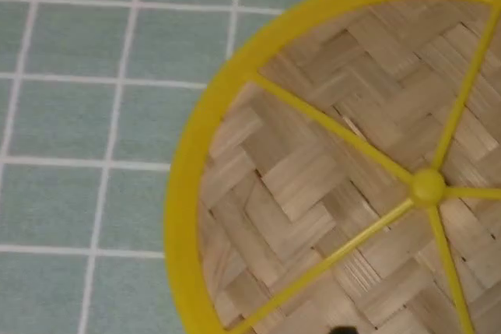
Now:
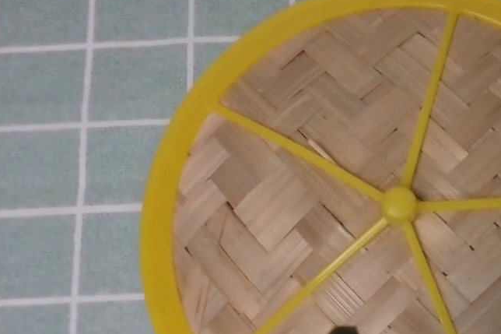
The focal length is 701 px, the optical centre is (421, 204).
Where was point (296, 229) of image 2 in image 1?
[321, 202]
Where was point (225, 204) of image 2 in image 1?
[254, 171]
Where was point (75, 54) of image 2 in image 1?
[119, 11]
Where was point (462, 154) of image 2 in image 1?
[493, 144]
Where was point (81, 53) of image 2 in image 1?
[125, 11]
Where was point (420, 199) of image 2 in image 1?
[447, 184]
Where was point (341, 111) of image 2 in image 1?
[376, 91]
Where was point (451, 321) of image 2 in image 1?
[467, 307]
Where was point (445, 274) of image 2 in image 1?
[464, 259]
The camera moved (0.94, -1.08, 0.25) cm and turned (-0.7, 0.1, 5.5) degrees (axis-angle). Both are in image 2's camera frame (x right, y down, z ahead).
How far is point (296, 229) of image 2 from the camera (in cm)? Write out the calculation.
Match in image 1: (321, 202)
Lens distortion: small
Without the rotation = (321, 202) rotated by (0.7, -0.1, -5.5) degrees = (320, 203)
Parallax in y = 203 - 229 = -26 px
Pixels from centre = 203 - 204 = -1 px
Depth = (focal length * move down - pixels from centre * move ahead) / parallax = (701 * (-1.08) - (-1) * 0.25) / (-26) = (-757.08 - (-0.25)) / (-26) = -756.83 / (-26) = 29.1 cm
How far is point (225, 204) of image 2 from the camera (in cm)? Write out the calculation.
Match in image 1: (254, 171)
Lens distortion: small
Without the rotation = (254, 171) rotated by (0.7, -0.1, -5.5) degrees = (250, 179)
Parallax in x = 250 - 225 = 25 px
Pixels from centre = 250 - 421 = -171 px
Depth = (focal length * move right - pixels from centre * move ahead) / parallax = (701 * 0.94 - (-171) * 0.25) / 25 = (658.94 - (-42.75)) / 25 = 701.69 / 25 = 28.1 cm
